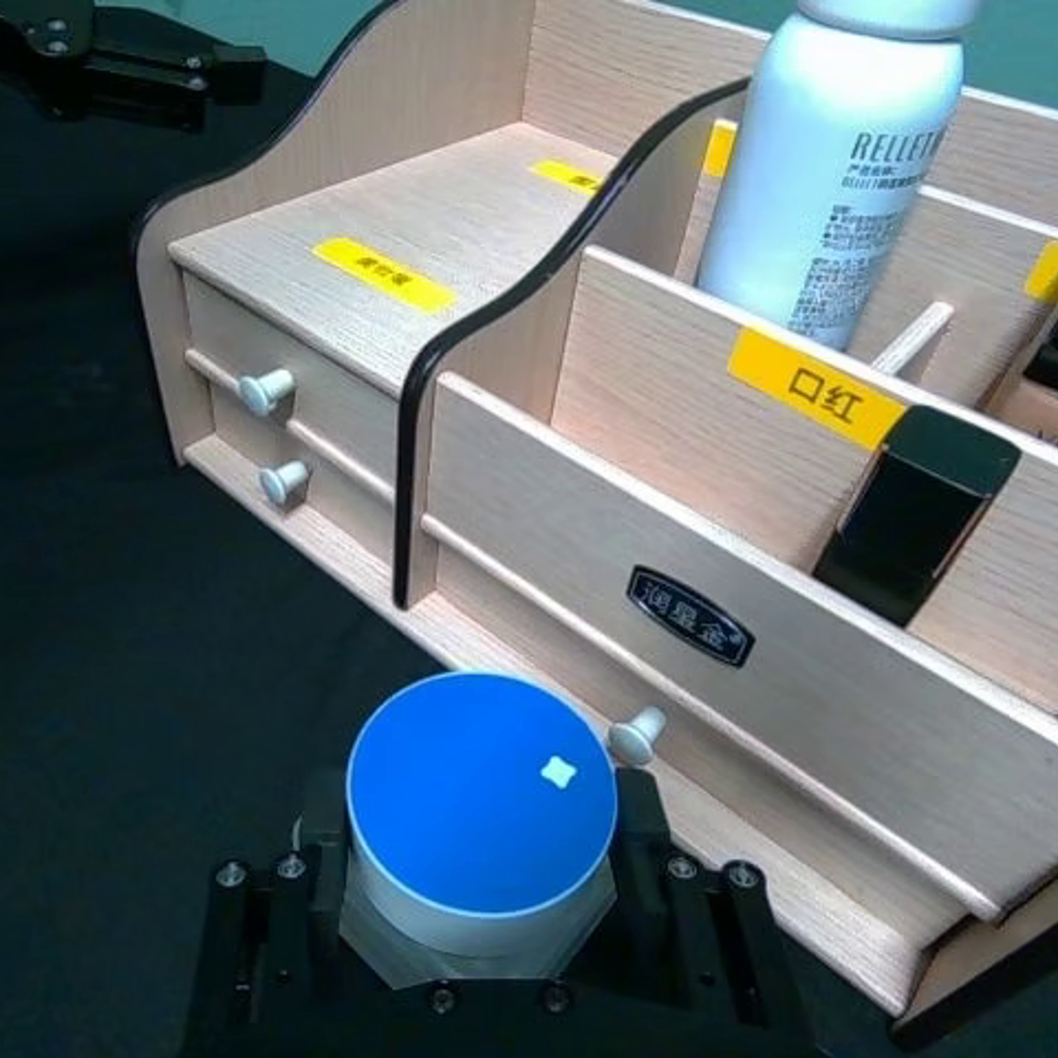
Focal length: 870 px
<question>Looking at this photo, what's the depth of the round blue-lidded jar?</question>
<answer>about 0.134 m</answer>
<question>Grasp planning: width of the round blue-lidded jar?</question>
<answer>about 0.041 m</answer>
